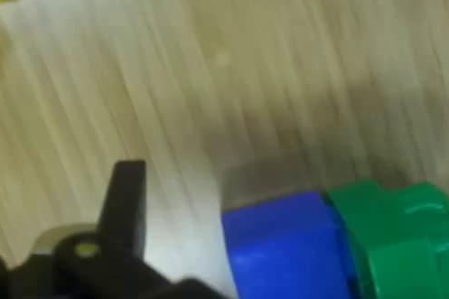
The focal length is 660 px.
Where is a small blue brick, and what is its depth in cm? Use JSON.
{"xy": [285, 233], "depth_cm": 19.5}
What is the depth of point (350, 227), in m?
0.194
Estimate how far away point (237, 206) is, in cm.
24.7
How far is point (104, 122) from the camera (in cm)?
23.8
